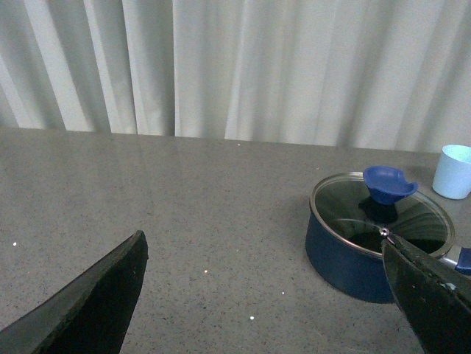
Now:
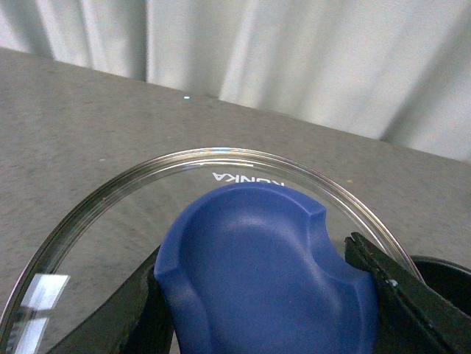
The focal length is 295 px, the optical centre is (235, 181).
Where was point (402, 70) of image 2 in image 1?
[333, 99]
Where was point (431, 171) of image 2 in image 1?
[372, 158]
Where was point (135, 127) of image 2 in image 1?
[175, 161]
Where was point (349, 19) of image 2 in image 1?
[294, 77]
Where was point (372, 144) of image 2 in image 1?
[330, 149]
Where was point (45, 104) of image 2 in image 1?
[115, 158]
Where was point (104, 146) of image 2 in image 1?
[160, 173]
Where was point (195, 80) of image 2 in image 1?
[207, 129]
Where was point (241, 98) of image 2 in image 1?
[239, 135]
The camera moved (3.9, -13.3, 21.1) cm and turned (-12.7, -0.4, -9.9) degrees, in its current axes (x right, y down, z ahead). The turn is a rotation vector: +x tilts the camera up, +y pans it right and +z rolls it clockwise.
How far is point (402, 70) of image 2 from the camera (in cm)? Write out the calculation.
Same point in image 1: (333, 99)
Lens distortion: small
Corrected for the turn = (333, 99) rotated by (12.7, 0.4, 9.9) degrees = (364, 43)
Shift in x = 364 - 402 = -38 px
Pixels from centre = 364 - 235 = 129 px
Depth = (focal length * move right - pixels from centre * move ahead) / shift = (295 * 3.9 - 129 * 21.1) / (-38) = (1150.5 - 2721.9) / (-38) = -1571.4 / (-38) = 41.4 cm
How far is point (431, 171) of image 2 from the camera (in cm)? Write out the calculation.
Same point in image 1: (372, 158)
Lens distortion: small
Corrected for the turn = (372, 158) rotated by (12.7, 0.4, 9.9) degrees = (387, 116)
Shift in y = 116 - 171 = -55 px
Pixels from centre = 116 - 181 = -65 px
Depth = (focal length * move down - pixels from centre * move ahead) / shift = (295 * (-13.3) - (-65) * 21.1) / (-55) = (-3923.5 - (-1371.5)) / (-55) = -2552 / (-55) = 46.4 cm
